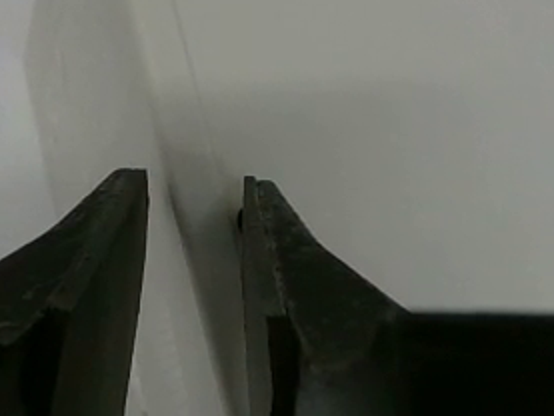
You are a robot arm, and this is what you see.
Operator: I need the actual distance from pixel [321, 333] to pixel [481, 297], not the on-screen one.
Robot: approx. 4 inches
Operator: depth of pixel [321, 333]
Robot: approx. 3 inches
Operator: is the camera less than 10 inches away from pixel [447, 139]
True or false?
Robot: true
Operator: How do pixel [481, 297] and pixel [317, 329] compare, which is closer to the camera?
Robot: pixel [317, 329]
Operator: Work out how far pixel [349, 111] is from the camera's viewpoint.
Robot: approx. 6 inches
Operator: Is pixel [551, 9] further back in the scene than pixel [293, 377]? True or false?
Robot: true
